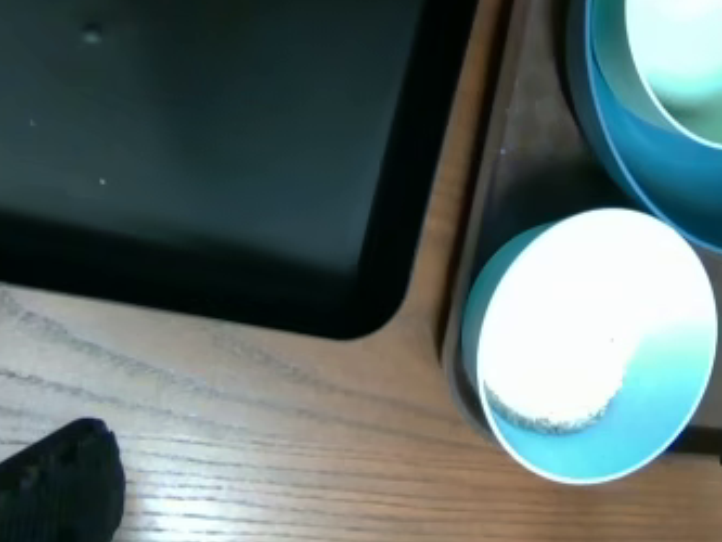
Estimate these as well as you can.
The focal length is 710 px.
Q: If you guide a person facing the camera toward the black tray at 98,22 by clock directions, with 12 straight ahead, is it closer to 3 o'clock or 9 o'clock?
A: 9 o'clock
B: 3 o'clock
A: B
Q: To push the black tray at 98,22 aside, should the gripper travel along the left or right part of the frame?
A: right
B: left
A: B
